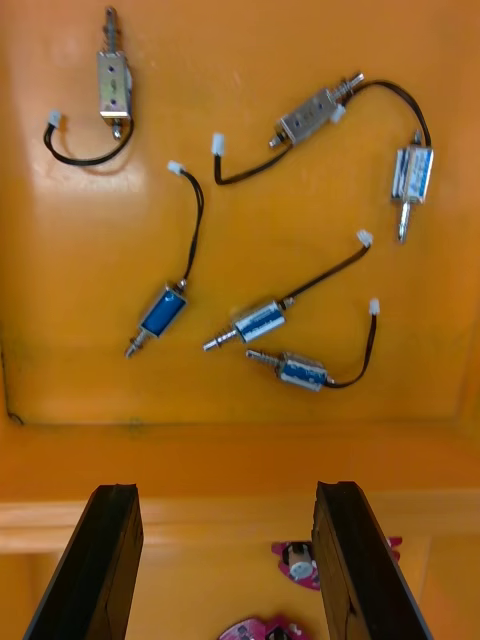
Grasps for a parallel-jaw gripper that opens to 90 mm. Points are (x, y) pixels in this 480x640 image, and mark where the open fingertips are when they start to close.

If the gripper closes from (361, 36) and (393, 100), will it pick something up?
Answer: No

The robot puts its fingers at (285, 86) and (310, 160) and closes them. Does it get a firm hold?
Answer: Yes

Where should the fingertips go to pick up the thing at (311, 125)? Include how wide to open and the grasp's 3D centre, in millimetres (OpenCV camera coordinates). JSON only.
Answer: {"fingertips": [[294, 83], [329, 145]], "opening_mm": 38, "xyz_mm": [45, -108, 215]}

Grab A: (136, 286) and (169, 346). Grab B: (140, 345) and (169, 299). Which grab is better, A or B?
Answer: A

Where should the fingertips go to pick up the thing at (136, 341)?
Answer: [[128, 306], [177, 341]]

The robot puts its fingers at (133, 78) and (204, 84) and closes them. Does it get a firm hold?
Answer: No

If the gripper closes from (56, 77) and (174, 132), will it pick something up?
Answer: Yes

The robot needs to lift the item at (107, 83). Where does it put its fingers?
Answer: [[83, 107], [154, 109]]

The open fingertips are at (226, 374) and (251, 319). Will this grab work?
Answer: No

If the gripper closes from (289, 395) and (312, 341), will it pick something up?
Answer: Yes

